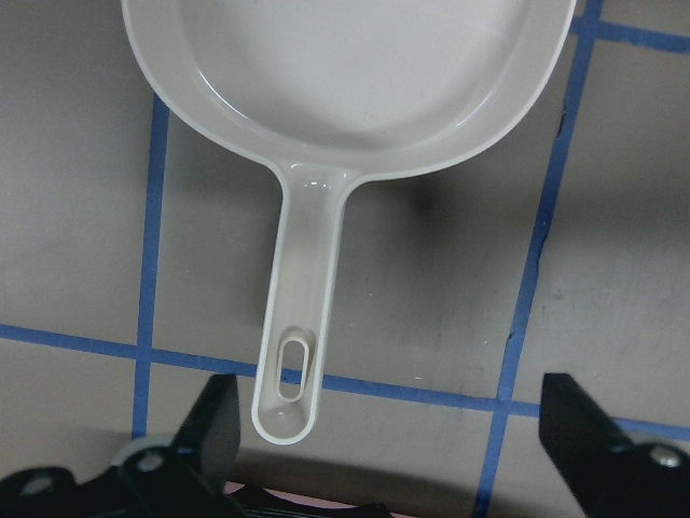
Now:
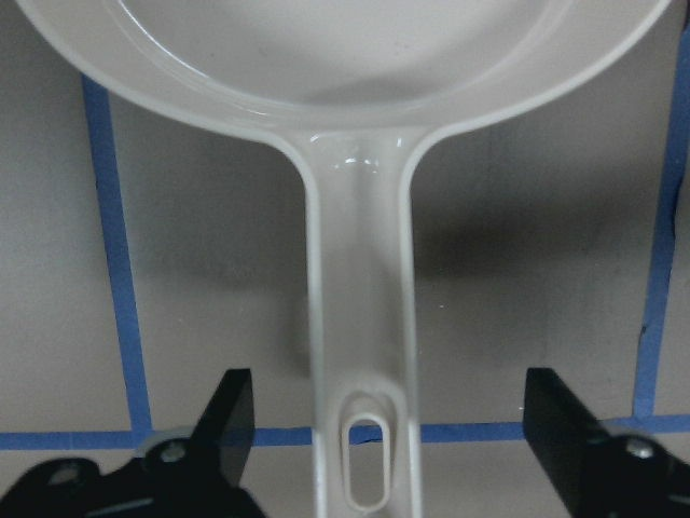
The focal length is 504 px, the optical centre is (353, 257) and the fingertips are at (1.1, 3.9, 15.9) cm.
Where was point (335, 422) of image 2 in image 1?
[277, 340]
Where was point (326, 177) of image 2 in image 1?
[297, 191]
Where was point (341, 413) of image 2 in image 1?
[281, 336]
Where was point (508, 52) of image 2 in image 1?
[437, 132]
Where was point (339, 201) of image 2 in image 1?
[302, 207]
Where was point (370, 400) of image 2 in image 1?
[301, 332]
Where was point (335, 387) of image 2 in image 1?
[280, 321]
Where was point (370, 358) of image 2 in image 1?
[307, 306]
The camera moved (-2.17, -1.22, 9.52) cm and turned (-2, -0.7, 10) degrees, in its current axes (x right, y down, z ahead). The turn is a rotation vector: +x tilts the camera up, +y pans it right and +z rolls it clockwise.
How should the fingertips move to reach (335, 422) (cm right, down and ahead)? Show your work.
Match in image 1: (277, 340)
Lens distortion: small
With the camera's turn undone = (277, 340) rotated by (2, 0.7, -10) degrees = (298, 333)
Parallax in y = 333 − 422 = -89 px
Pixels from centre = 333 − 257 = 76 px
Depth = (focal length × move down − pixels from centre × move ahead) / parallax = (504 × (-1.22) − 76 × 9.52) / (-89) = (-614.88 − 723.52) / (-89) = -1338.4 / (-89) = 15.0 cm
Right of the camera = (x − centre x) × depth / focal length = (335 − 353) × 15.0 / 504 = -0.5 cm
Down from the camera = (y − centre y) × depth / focal length = (422 − 257) × 15.0 / 504 = 4.9 cm
Offset = (right, down, depth) − fingertips = (-0.5, 4.9, 15.0) − (1.1, 3.9, 15.9) = (-1.6, 1.0, -0.9) cm
Between the fingers? yes
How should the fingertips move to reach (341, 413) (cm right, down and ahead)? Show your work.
Match in image 1: (281, 336)
Lens distortion: small
With the camera's turn undone = (281, 336) rotated by (2, 0.7, -10) degrees = (301, 329)
Parallax in y = 329 − 413 = -84 px
Pixels from centre = 329 − 257 = 72 px
Depth = (focal length × move down − pixels from centre × move ahead) / parallax = (504 × (-1.22) − 72 × 9.52) / (-84) = (-614.88 − 685.44) / (-84) = -1300.32 / (-84) = 15.5 cm
Right of the camera = (x − centre x) × depth / focal length = (341 − 353) × 15.5 / 504 = -0.4 cm
Down from the camera = (y − centre y) × depth / focal length = (413 − 257) × 15.5 / 504 = 4.8 cm
Offset = (right, down, depth) − fingertips = (-0.4, 4.8, 15.5) − (1.1, 3.9, 15.9) = (-1.5, 0.9, -0.4) cm
Between the fingers? yes
